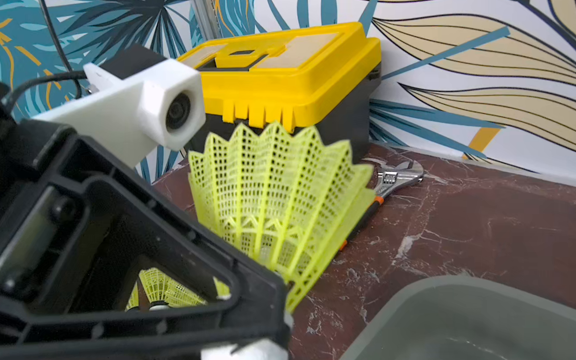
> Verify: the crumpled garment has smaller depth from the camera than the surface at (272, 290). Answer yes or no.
I can't see the crumpled garment here.
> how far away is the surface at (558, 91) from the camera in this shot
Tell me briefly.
About 0.396m from the camera.
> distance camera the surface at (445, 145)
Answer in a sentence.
Its depth is about 0.501m.
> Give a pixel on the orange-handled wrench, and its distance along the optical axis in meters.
(394, 179), 0.444m
